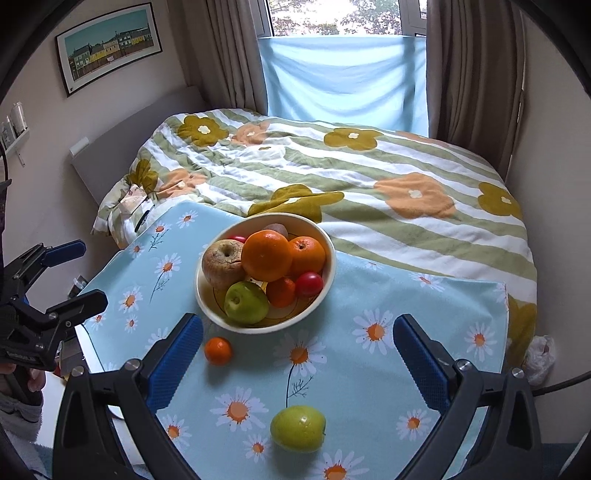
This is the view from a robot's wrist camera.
> I'd like to know the width of the red tomato. Measure in cm. Format: JSON
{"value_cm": 3.4}
> Which is closest to the camera between the small mandarin and the green apple? Format: JSON
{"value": "green apple"}
> How far does the camera sit from the cream bowl? Measure in cm. Format: JSON
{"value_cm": 25.3}
